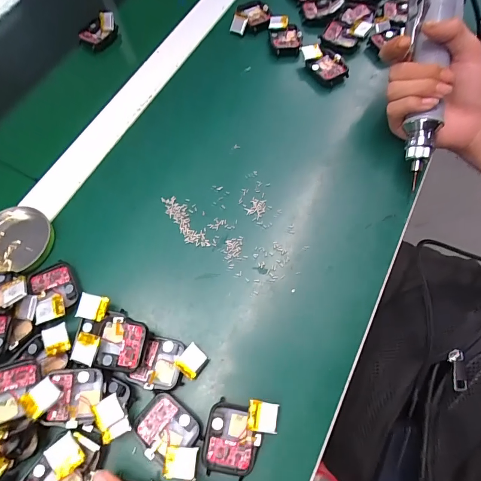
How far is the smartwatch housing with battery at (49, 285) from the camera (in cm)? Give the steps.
Edge pixels: (28, 287), (80, 287)
Real size ≈ 4.4 cm
Apparent size = 80 − 28 = 52 px
Focal length ≈ 350 px
Distance from the camera = focal length × real size ÷ apparent size = 350 × 4.4 ÷ 52 = 29.6 cm
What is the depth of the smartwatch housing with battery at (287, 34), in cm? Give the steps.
Edge pixels: (285, 15), (285, 56)
Real size ≈ 5.0 cm
Apparent size = 56 − 15 = 41 px
Distance from the camera = focal length × real size ÷ apparent size = 350 × 5.0 ÷ 41 = 42.7 cm
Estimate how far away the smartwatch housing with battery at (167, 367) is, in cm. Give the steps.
Edge pixels: (127, 374), (199, 374)
Real size ≈ 5.6 cm
Apparent size = 199 − 127 = 72 px
Distance from the camera = focal length × real size ÷ apparent size = 350 × 5.6 ÷ 72 = 27.2 cm
